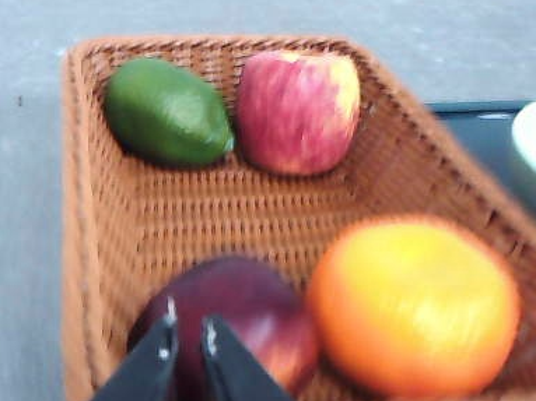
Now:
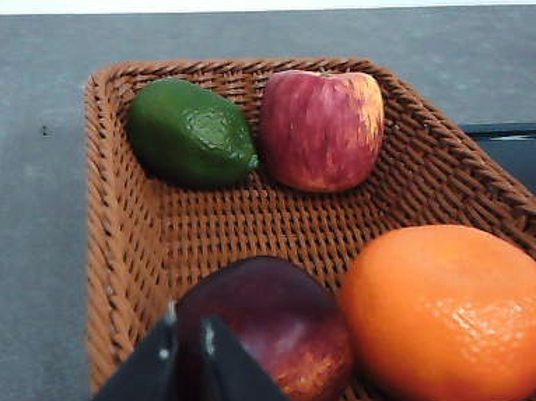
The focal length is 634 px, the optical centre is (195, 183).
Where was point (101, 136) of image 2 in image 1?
[77, 121]
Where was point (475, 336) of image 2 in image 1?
[434, 333]
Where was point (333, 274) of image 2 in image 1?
[305, 259]
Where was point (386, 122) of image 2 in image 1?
[362, 105]
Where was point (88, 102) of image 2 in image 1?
[64, 81]
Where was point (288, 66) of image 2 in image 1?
[267, 44]
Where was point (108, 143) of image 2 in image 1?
[84, 129]
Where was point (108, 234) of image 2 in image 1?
[83, 226]
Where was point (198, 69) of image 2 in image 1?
[176, 46]
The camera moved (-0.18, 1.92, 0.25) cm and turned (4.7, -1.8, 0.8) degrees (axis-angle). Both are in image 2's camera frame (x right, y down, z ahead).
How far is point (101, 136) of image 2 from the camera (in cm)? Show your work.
Same point in image 1: (77, 121)
Lens distortion: small
Corrected for the turn = (77, 121) rotated by (-4.7, 1.8, -0.8) degrees = (98, 175)
Parallax in y = 175 - 136 = 39 px
Pixels from centre = 175 - 183 = -8 px
Depth = (focal length * move down - pixels from centre * move ahead) / parallax = (634 * 1.92 - (-8) * 0.25) / 39 = (1217.28 - (-2)) / 39 = 1219.28 / 39 = 31.3 cm
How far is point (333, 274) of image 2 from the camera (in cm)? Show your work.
Same point in image 1: (305, 259)
Lens distortion: small
Corrected for the turn = (305, 259) rotated by (-4.7, 1.8, -0.8) degrees = (329, 311)
Parallax in y = 311 - 274 = 37 px
Pixels from centre = 311 - 183 = 128 px
Depth = (focal length * move down - pixels from centre * move ahead) / parallax = (634 * 1.92 - 128 * 0.25) / 37 = (1217.28 - 32) / 37 = 1185.28 / 37 = 32.0 cm
